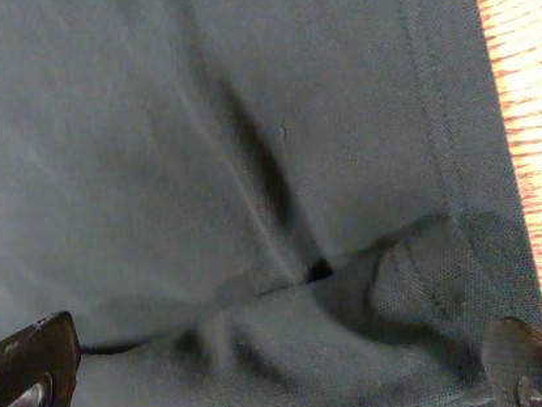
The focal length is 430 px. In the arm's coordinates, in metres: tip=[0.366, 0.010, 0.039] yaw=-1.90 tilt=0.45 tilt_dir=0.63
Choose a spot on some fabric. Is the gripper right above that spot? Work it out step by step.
Fabric: pixel (195, 156)
Where the gripper would land: (345, 262)
Offset right in the image ≈ -0.058 m
Offset up in the image ≈ 0.032 m
Image right, in the arm's axes = (cos(yaw), sin(yaw)) = (cos(-1.90), sin(-1.90)) = (-0.323, -0.946)
Image up, in the arm's axes = (-sin(yaw), cos(yaw)) = (0.946, -0.323)
Move = offset right * image right + offset up * image up = -0.058 * (-0.323, -0.946) + 0.032 * (0.946, -0.323) = (0.049, 0.045) m
New position = tip + move = (0.366, 0.010) + (0.049, 0.045) = (0.415, 0.055) m
Length of the move = sqrt(0.049^2 + 0.045^2) = 0.067 m
Lined up (within 0.02 m)? 0.067 >= 0.02, so no
